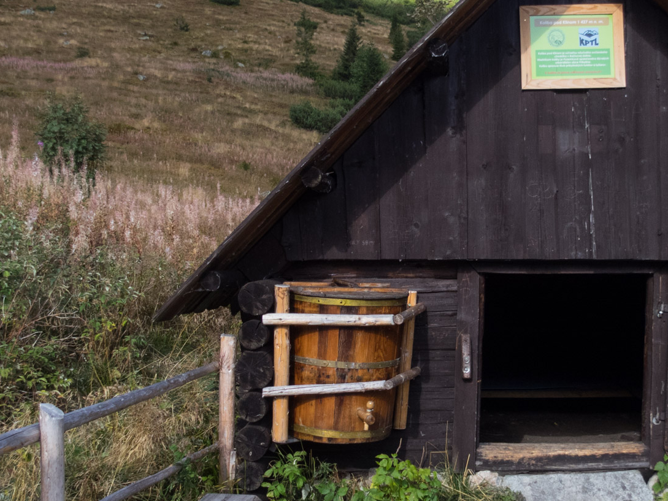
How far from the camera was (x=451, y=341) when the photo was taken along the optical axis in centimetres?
530

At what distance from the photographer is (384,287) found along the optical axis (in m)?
5.23

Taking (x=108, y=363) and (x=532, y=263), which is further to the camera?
(x=108, y=363)

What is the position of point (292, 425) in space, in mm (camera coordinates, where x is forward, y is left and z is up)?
(4850, 280, -1216)

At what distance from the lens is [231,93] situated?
26.3m

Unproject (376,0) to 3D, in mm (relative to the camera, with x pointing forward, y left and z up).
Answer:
(57076, -3666, 21045)

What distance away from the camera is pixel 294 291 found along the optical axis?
15.5 feet

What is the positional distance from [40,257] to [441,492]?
3.94 m

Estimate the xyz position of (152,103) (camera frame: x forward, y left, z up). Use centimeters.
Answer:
(2299, 592, 486)

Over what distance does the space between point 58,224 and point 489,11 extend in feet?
14.8

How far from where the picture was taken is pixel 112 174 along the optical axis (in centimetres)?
1424

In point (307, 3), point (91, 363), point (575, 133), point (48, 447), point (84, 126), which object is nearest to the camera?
point (48, 447)

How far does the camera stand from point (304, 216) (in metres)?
5.14

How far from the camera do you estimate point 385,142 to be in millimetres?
5103

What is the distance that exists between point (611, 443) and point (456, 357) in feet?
5.05

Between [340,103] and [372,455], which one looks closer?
[372,455]

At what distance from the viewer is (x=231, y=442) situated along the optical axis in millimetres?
5065

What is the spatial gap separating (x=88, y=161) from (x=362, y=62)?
19.2 meters

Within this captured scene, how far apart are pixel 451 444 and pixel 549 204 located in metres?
2.01

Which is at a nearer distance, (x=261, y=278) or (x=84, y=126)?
(x=261, y=278)

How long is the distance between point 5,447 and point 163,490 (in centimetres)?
214

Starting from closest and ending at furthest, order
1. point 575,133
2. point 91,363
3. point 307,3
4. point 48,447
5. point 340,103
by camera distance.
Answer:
point 48,447
point 575,133
point 91,363
point 340,103
point 307,3

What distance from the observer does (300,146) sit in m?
21.3
